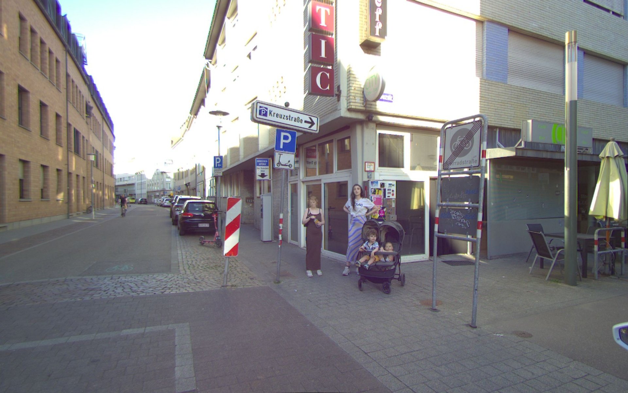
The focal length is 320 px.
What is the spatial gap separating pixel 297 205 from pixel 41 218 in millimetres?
19007

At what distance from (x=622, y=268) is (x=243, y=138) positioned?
13.8 m

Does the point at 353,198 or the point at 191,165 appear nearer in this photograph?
the point at 353,198

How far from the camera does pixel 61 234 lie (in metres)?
13.0

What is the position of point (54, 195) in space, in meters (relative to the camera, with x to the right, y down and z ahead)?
(-18.93, -0.27, 23.29)

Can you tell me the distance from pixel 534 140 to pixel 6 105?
22.1 metres

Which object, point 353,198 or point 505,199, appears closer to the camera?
point 353,198

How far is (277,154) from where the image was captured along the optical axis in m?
6.15

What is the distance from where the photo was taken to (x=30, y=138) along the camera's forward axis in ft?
60.2

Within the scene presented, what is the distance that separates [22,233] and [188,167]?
3850 centimetres

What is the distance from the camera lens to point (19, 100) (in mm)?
17898

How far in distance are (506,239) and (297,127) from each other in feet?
20.6

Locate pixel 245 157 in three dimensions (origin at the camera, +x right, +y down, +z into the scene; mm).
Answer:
(-3079, -1740, 14049)

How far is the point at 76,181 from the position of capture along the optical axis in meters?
28.9

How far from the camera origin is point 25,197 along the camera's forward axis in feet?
58.3

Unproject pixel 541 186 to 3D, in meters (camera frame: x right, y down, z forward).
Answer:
(6.43, -0.35, 9.19)

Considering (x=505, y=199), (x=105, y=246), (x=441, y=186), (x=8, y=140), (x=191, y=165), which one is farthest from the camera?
(x=191, y=165)

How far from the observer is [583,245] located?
22.6 feet

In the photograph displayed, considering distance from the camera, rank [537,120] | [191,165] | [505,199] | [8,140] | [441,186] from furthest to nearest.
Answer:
[191,165], [8,140], [505,199], [537,120], [441,186]

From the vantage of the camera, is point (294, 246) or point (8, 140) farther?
point (8, 140)

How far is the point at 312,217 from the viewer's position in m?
6.46

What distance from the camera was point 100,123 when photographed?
146 ft

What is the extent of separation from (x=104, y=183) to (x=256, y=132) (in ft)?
155
